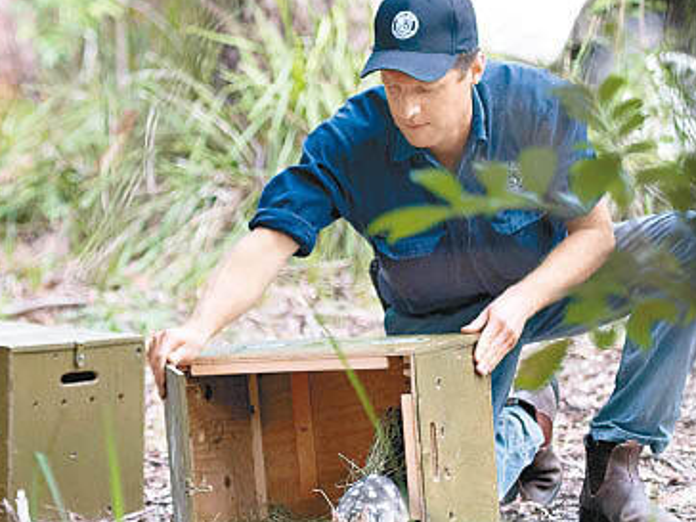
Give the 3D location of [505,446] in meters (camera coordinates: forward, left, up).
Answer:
(5.96, -0.35, -0.41)

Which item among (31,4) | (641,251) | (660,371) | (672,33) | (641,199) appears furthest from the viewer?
(31,4)

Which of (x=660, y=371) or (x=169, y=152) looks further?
(x=169, y=152)

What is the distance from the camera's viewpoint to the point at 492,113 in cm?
581

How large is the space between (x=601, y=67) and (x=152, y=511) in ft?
13.0

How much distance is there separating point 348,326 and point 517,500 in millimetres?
3159

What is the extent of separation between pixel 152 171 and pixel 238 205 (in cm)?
64

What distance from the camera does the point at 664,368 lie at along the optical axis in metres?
5.83

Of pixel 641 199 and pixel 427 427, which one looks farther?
pixel 641 199

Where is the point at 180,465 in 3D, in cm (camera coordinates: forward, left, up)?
(505, 31, -38)

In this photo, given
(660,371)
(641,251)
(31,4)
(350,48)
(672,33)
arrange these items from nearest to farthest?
(641,251)
(672,33)
(660,371)
(350,48)
(31,4)

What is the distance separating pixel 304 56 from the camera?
10980 millimetres

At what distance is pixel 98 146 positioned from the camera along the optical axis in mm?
11819

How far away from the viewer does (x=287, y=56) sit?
11052 mm

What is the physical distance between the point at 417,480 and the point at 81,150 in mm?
6997

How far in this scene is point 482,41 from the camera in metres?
10.5

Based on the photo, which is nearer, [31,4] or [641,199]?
[641,199]

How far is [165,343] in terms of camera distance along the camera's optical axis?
17.2 feet

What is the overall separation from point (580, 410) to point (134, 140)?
3644mm

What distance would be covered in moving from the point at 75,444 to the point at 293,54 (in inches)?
188

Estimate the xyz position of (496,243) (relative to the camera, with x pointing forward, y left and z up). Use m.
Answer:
(5.92, -0.33, 0.04)

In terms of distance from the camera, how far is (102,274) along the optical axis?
426 inches

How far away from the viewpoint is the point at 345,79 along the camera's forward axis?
10.9 meters
